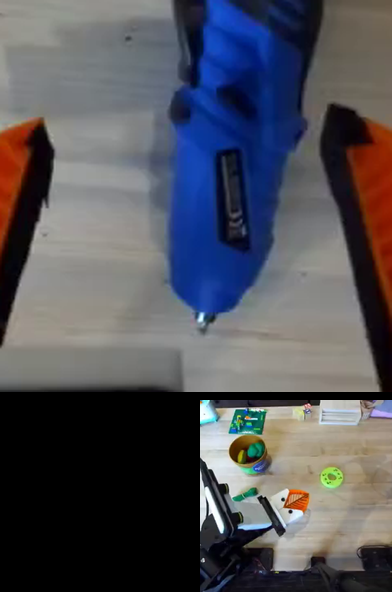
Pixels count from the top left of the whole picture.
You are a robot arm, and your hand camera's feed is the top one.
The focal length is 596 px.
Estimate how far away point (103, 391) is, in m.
0.11
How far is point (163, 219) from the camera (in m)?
0.29
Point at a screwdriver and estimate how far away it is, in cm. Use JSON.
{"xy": [244, 73], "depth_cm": 21.5}
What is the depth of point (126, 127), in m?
0.27
